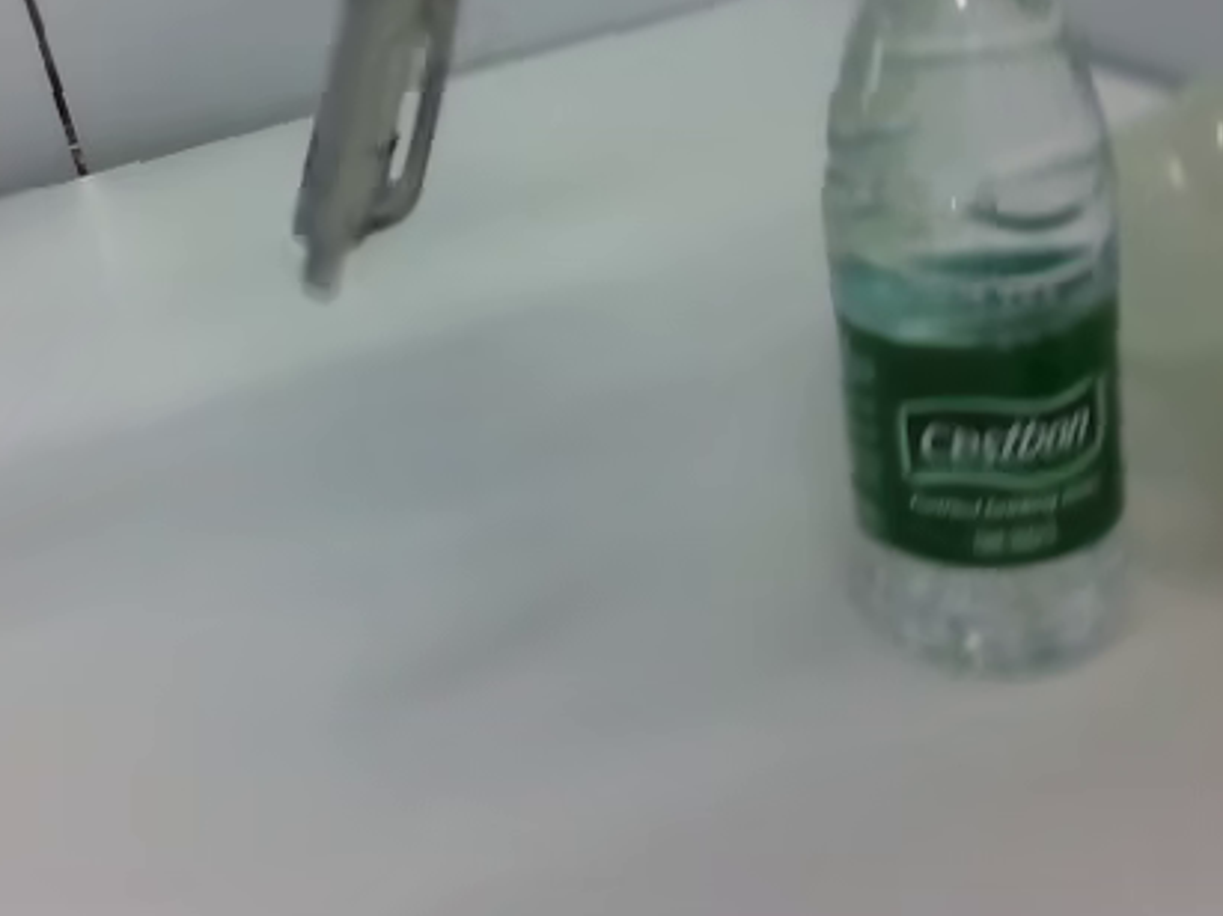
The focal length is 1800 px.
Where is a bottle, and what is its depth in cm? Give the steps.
Position in the image: (974, 176)
Opposite edges: (833, 250), (1115, 238)
Apparent size = sqrt((1115 - 833)^2 + (250 - 238)^2) = 282 px
Physical size ≈ 5.5 cm
Distance = focal length * physical size / apparent size = 1800 * 5.5 / 282 = 35.1 cm
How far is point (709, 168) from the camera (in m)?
0.70
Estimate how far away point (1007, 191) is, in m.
0.35
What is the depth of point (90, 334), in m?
0.65
